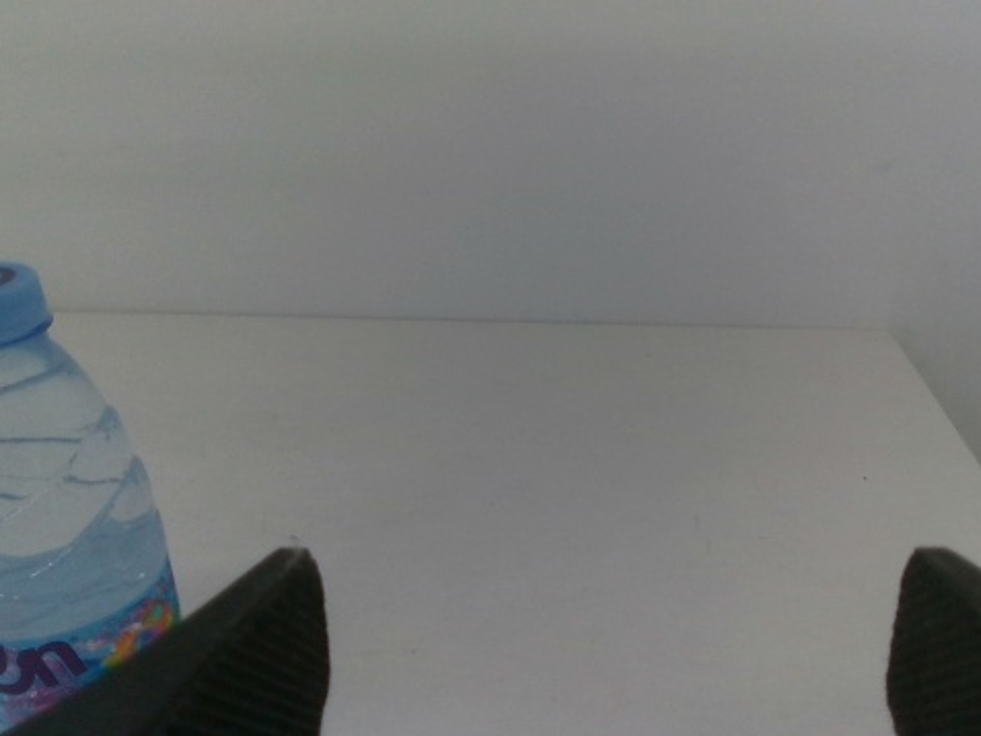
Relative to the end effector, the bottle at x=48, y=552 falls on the left.
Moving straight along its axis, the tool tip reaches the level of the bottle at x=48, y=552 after 13.4 cm.
